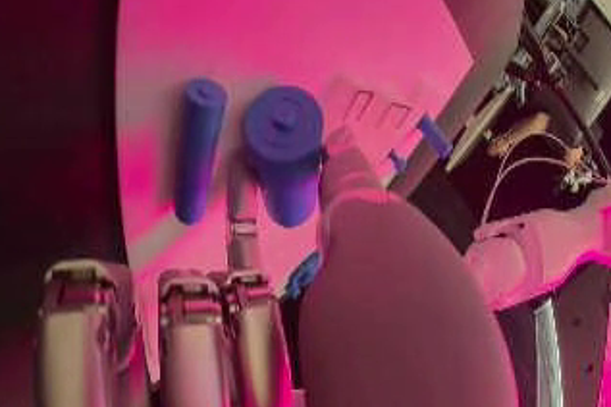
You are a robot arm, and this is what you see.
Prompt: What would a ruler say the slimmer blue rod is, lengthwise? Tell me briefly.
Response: The length of the slimmer blue rod is about 50 millimeters.

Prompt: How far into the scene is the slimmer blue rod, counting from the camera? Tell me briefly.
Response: The camera is separated from the slimmer blue rod by 83 millimeters.

